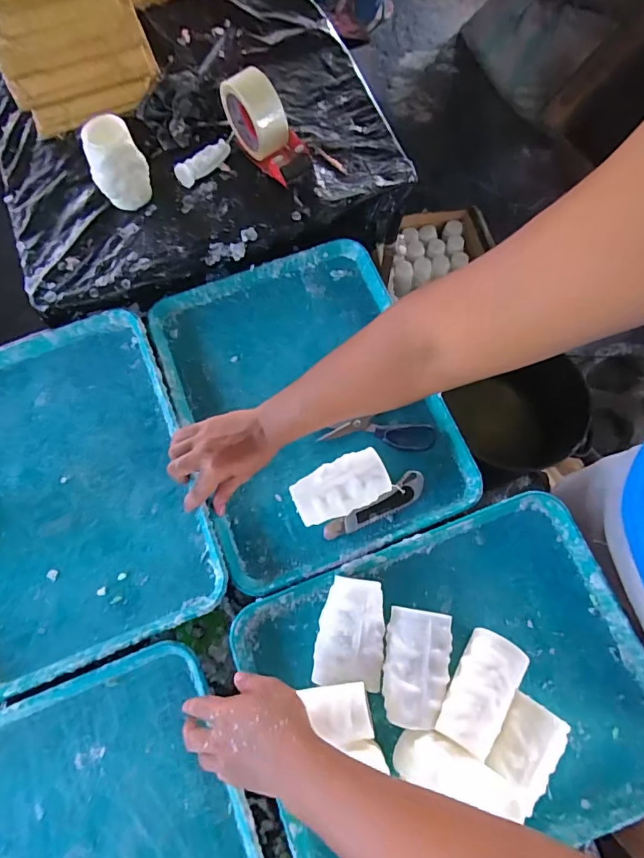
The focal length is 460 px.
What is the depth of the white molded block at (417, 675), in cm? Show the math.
Opposite edges: (421, 610), (412, 730)
Physical span ≈ 13.8 cm
Span in the image = sqrt((421 - 412)^2 + (730 - 610)^2) = 120 px
Depth = focal length * physical span / span in the image = 460 * 13.8 / 120 = 52.9 cm
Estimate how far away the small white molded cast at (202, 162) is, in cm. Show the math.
Opposite edges: (176, 179), (230, 146)
Physical span ≈ 9.8 cm
Span in the image = sqrt((230 - 176)^2 + (179 - 146)^2) = 63 px
Depth = focal length * physical span / span in the image = 460 * 9.8 / 63 = 71.6 cm
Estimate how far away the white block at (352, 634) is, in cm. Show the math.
Opposite edges: (354, 578), (342, 684)
Physical span ≈ 12.4 cm
Span in the image = sqrt((354 - 342)^2 + (684 - 578)^2) = 107 px
Depth = focal length * physical span / span in the image = 460 * 12.4 / 107 = 53.3 cm
